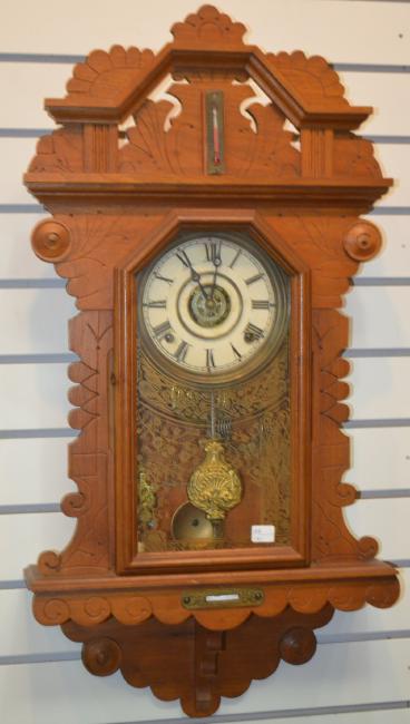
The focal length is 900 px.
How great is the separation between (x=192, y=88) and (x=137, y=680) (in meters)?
0.91

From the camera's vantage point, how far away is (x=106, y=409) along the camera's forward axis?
1261 millimetres

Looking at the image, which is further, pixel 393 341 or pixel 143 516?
pixel 393 341

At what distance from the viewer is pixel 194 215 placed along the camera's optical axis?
125 centimetres

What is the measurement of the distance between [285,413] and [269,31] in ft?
2.15

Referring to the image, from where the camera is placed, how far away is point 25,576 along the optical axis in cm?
133

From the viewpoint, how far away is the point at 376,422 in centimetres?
152

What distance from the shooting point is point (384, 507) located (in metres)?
1.52

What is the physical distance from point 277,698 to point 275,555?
0.38 m

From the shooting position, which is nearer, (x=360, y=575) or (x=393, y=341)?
(x=360, y=575)

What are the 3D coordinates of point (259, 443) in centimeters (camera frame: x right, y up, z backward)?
(8, -12, -128)

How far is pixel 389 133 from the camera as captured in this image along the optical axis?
152 centimetres

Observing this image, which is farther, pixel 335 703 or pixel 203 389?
pixel 335 703

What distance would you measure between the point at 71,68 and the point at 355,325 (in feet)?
2.06

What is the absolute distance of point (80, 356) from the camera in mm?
1266

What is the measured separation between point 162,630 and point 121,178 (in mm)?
704

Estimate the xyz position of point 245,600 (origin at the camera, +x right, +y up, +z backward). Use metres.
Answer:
(0.06, -0.33, -1.25)

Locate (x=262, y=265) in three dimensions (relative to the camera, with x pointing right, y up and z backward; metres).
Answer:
(0.08, 0.14, -1.29)

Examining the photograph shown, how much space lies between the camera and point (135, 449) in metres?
1.24

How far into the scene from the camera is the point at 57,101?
1.22 m

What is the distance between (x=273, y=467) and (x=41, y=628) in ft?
1.57
